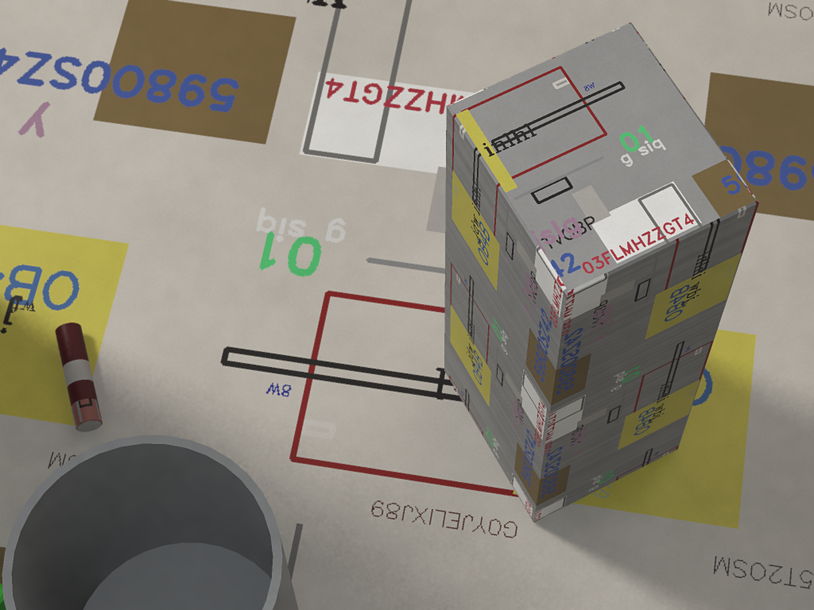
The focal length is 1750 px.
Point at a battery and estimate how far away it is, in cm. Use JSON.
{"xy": [78, 377], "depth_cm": 68.6}
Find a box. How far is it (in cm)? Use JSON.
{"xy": [585, 264], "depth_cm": 49.8}
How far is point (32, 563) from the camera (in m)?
0.578
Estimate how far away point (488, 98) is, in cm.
52.3
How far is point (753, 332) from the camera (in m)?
0.701
